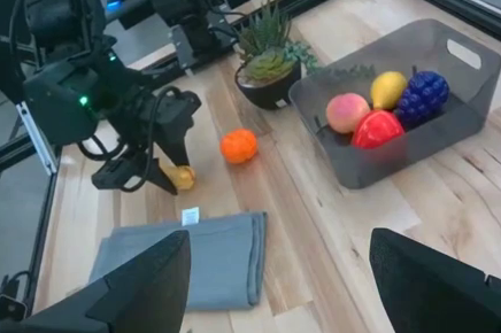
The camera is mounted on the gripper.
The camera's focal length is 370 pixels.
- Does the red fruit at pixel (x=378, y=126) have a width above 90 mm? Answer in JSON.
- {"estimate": false}
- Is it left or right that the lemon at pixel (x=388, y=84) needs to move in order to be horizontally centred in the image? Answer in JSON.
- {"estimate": "left"}
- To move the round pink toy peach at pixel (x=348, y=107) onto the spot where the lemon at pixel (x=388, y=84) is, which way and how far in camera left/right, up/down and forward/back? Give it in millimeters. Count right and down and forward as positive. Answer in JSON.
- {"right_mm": 50, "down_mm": -29, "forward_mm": 1}
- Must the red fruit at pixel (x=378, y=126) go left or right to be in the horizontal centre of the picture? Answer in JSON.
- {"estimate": "left"}
